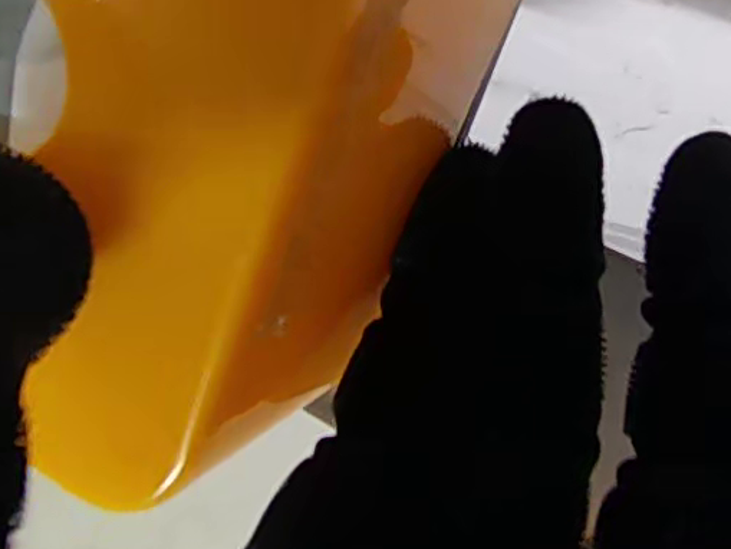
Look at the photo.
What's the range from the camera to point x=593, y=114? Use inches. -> It's about 10.5 in away.
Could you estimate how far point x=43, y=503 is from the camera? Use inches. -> Depth: 22.6 in.
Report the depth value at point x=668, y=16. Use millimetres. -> Maybe 178 mm.
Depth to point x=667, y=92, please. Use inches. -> Estimated at 8.6 in.
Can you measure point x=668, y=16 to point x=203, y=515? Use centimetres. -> Approximately 45.2 cm.
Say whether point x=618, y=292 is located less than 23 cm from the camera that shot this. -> no
